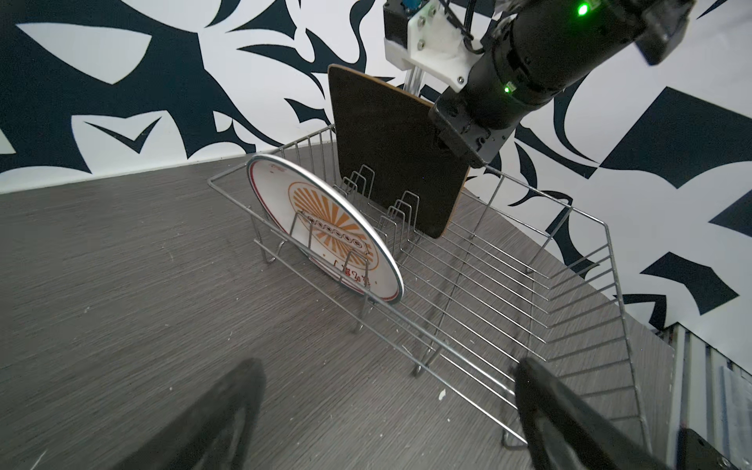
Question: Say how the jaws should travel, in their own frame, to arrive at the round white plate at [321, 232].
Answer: left 7.3 cm / down 6.2 cm / forward 21.9 cm

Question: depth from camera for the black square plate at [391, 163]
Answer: 36.4 cm

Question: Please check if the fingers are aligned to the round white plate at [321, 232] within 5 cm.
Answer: no

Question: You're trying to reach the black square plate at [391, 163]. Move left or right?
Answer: right

